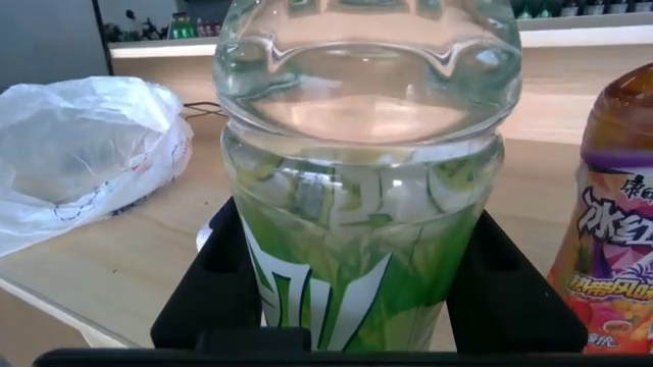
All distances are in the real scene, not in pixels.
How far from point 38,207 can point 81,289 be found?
0.188 metres

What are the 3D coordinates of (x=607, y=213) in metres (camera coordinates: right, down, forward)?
(0.144, 0.015, 0.170)

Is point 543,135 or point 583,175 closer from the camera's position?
point 583,175

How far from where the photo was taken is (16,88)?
1.597 feet

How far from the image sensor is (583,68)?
443mm

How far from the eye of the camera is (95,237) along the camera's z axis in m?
0.412

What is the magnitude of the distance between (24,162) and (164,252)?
33.9 cm

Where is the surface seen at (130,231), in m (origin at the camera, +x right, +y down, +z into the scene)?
(-0.236, 0.058, 0.414)

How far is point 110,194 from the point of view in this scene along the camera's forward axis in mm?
427

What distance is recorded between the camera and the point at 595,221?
0.586 feet

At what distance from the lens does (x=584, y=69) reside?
44.4cm

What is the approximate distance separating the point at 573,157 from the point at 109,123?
0.713 meters

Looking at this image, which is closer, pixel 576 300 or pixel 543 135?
pixel 576 300

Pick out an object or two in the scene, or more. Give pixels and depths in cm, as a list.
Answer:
- purple-labelled bottle [612, 254]: 17.7 cm

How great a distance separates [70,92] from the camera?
1.718ft

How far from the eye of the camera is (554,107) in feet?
1.559

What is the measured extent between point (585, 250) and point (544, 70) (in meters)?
0.367
